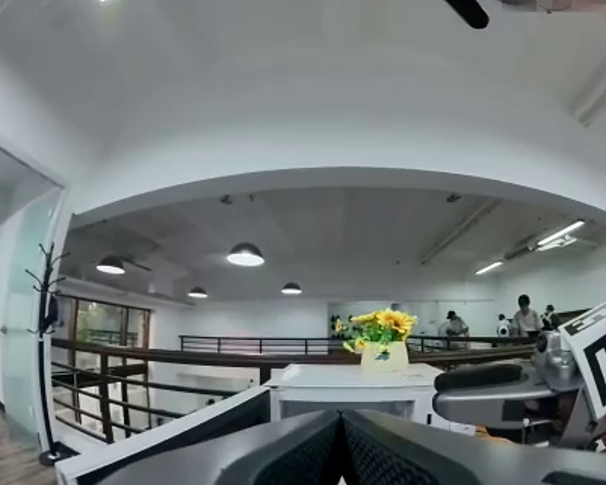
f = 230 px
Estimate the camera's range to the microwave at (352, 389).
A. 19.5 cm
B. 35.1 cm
B
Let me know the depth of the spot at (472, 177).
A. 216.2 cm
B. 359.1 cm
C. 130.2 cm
C
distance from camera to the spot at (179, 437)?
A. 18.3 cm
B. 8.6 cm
A
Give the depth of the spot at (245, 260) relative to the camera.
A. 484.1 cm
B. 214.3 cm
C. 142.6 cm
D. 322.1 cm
D
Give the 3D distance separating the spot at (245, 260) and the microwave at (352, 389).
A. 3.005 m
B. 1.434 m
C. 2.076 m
A
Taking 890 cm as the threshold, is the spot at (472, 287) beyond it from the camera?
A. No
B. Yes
A
